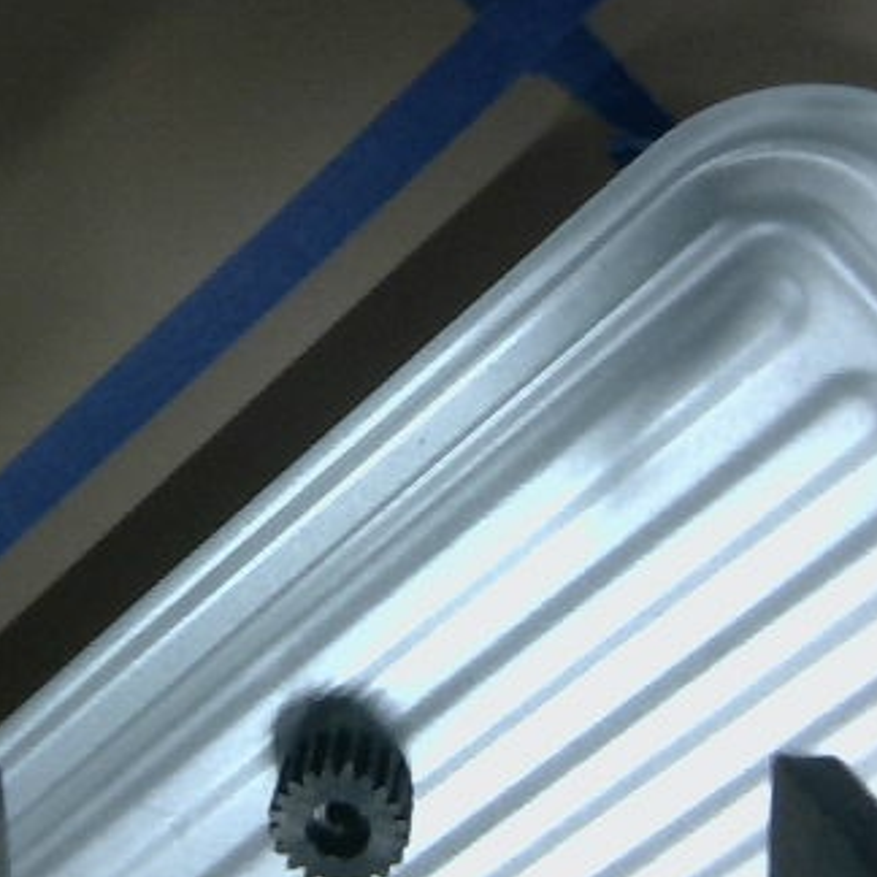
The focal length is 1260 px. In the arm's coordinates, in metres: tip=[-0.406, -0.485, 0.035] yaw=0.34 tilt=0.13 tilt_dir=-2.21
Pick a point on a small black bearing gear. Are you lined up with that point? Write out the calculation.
Small black bearing gear: pixel (345, 786)
Where the gripper would land: (388, 667)
Error right in the picture ≈ -0.007 m
Error up in the picture ≈ -0.013 m
Picture right, in the arm's axes = (cos(yaw), sin(yaw)) = (cos(0.34), sin(0.34)) = (0.943, 0.333)
Picture up, in the arm's axes = (-sin(yaw), cos(yaw)) = (-0.333, 0.943)
Move = error right × picture right + error up × picture up = -0.007 × (0.943, 0.333) + (-0.013) × (-0.333, 0.943) = (-0.002, -0.015) m
New position = tip + move = (-0.406, -0.485) + (-0.002, -0.015) = (-0.408, -0.500) m
Length of the move = √((-0.002)² + (-0.015)²) = 0.015 m
Lined up (within 0.02 m)? 0.015 < 0.02, so yes
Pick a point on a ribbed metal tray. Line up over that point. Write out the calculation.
Ribbed metal tray: pixel (764, 472)
Where the gripper would land: (388, 667)
Error right in the picture ≈ 0.054 m
Error up in the picture ≈ 0.032 m
Picture right, in the arm's axes = (cos(yaw), sin(yaw)) = (cos(0.34), sin(0.34)) = (0.943, 0.333)
Picture up, in the arm's axes = (-sin(yaw), cos(yaw)) = (-0.333, 0.943)
Move = error right × picture right + error up × picture up = 0.054 × (0.943, 0.333) + 0.032 × (-0.333, 0.943) = (0.040, 0.048) m
New position = tip + move = (-0.406, -0.485) + (0.040, 0.048) = (-0.366, -0.437) m
Length of the move = √(0.040² + 0.048²) = 0.062 m
Lined up already (within 0.02 m)? 0.062 ≥ 0.02, so no
